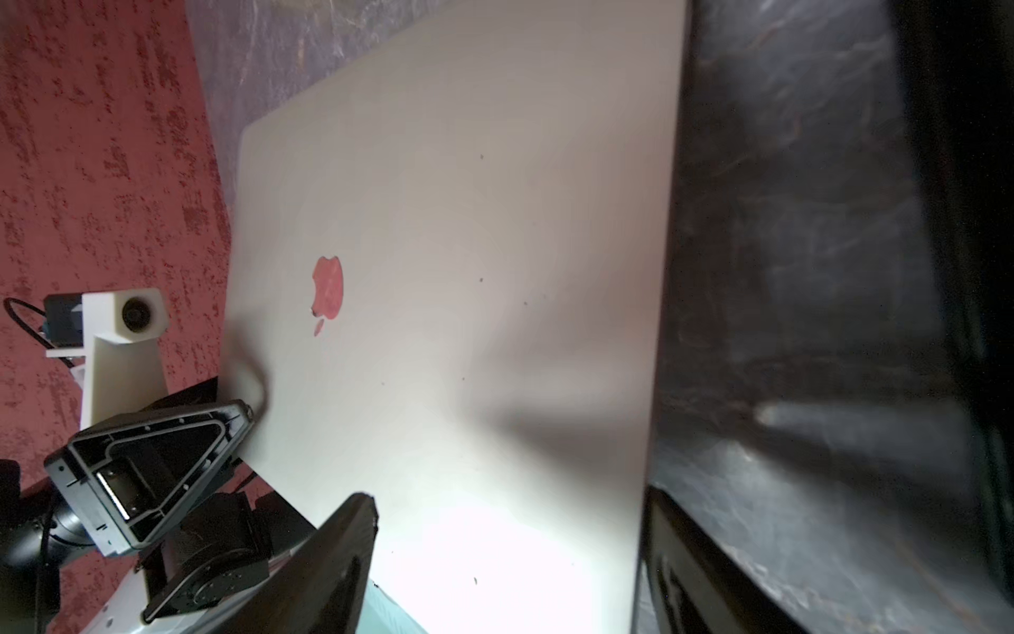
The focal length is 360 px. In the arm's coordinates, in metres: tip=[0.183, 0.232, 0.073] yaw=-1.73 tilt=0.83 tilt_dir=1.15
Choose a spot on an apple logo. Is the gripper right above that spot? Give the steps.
Apple logo: pixel (329, 280)
Going straight down, the gripper lands at: (542, 481)
Offset right in the picture: about -0.128 m
Offset up in the picture: about 0.040 m
Picture right, in the arm's axes = (cos(yaw), sin(yaw)) = (cos(-1.73), sin(-1.73)) = (-0.159, -0.987)
Picture up, in the arm's axes = (-sin(yaw), cos(yaw)) = (0.987, -0.159)
Move = offset right * picture right + offset up * picture up = -0.128 * (-0.159, -0.987) + 0.040 * (0.987, -0.159) = (0.060, 0.120) m
New position = tip + move = (0.183, 0.232) + (0.060, 0.120) = (0.243, 0.352) m
Length of the move = sqrt(0.060^2 + 0.120^2) = 0.134 m
Lined up (within 0.02 m)? 0.134 >= 0.02, so no
